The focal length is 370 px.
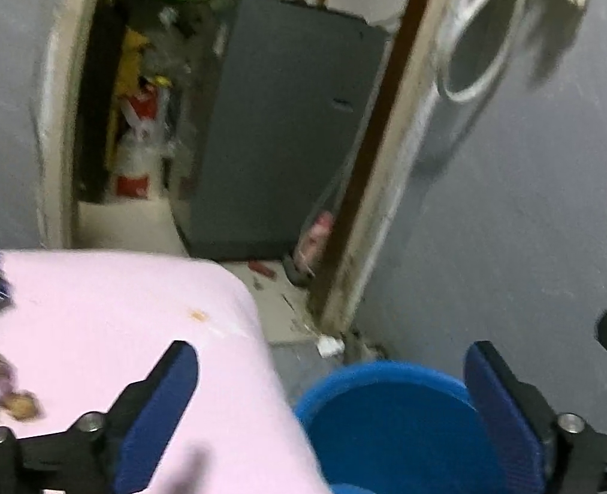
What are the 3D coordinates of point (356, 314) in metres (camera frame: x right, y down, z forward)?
(0.153, 0.196, 1.054)

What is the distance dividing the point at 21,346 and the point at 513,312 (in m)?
0.770

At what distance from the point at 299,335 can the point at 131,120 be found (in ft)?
3.546

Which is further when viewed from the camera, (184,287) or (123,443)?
(184,287)

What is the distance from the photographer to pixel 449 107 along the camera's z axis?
77.2cm

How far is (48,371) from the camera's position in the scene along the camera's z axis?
0.589 ft

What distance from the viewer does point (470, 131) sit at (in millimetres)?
756

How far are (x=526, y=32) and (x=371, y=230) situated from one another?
613 mm

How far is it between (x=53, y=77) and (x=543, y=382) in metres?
1.039

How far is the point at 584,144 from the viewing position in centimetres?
50.2

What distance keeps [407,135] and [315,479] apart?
756 millimetres

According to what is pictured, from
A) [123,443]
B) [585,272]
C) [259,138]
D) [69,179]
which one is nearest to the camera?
[123,443]

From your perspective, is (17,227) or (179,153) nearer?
(17,227)

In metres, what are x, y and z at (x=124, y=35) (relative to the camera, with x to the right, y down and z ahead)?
(-0.701, -0.804, 1.123)

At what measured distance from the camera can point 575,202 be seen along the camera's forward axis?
528 millimetres

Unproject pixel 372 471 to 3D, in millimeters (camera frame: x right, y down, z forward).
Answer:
(98, 334, 468)

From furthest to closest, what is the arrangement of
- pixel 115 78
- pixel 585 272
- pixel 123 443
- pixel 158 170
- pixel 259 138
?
1. pixel 158 170
2. pixel 115 78
3. pixel 259 138
4. pixel 585 272
5. pixel 123 443

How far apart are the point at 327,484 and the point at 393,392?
0.233m

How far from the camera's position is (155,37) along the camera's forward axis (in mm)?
1279

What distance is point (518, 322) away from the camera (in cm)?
63.4

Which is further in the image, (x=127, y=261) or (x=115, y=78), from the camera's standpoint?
(x=115, y=78)

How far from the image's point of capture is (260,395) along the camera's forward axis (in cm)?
21.9

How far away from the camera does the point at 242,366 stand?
0.236 metres
